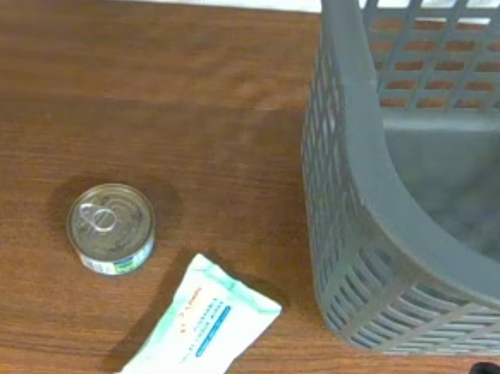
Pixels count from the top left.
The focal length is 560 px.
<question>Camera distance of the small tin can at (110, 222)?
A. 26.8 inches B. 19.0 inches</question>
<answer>B.</answer>
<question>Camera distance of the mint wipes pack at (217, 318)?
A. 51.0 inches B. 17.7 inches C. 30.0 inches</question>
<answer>B.</answer>
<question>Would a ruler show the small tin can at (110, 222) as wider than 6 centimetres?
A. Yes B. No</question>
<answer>A.</answer>
